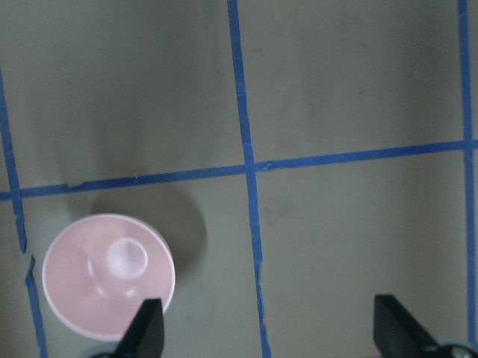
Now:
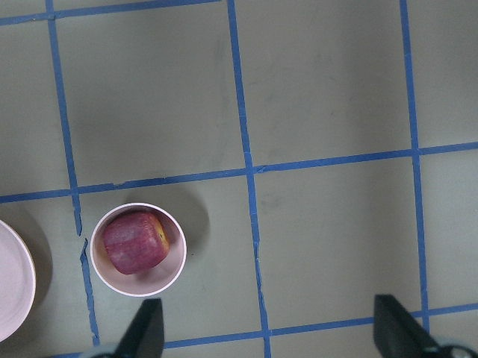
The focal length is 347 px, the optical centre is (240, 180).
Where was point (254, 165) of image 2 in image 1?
[256, 160]
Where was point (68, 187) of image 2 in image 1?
[7, 189]
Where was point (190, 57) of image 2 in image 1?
[170, 12]
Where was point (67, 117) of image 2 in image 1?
[3, 94]
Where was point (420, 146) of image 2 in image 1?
[474, 137]
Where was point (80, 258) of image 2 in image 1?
[25, 281]
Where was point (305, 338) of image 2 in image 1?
out of view
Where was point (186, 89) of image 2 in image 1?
[165, 58]
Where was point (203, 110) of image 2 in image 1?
[188, 86]
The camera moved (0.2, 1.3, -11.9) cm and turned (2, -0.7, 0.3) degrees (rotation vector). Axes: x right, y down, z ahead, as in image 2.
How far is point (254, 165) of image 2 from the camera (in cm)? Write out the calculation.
Same point in image 1: (256, 160)
Lens distortion: small
Corrected for the turn = (256, 160) rotated by (-2, 0.7, -0.3) degrees = (260, 172)
Shift in y = 172 - 165 = 7 px, too small to triangulate
Depth by eye ~ 48.0 cm
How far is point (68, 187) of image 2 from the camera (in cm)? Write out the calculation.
Same point in image 1: (7, 189)
Lens distortion: small
Corrected for the turn = (7, 189) rotated by (-2, 0.7, -0.3) degrees = (13, 202)
Shift in x = 13 - 68 = -55 px
Pixels from centre = 13 - 240 = -227 px
Depth = (focal length * move right - pixels from centre * move ahead) / shift = (347 * 0.2 - (-227) * (-11.9)) / (-55) = (69.4 - 2701.3) / (-55) = -2631.9 / (-55) = 47.9 cm
